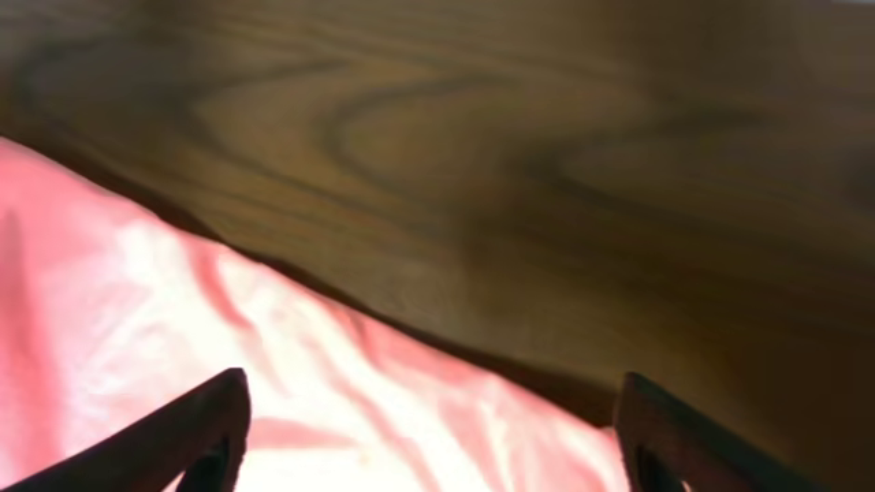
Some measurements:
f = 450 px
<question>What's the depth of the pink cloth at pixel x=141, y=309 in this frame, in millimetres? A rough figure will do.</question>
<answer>217 millimeters</answer>
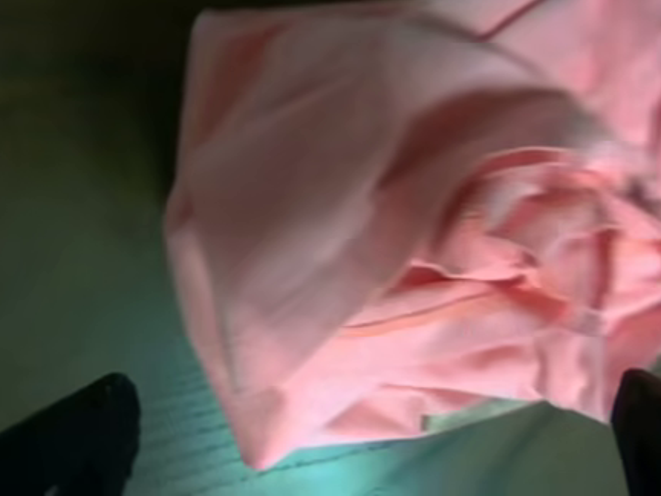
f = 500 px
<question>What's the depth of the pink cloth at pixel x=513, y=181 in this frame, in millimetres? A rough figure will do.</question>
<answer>165 millimeters</answer>
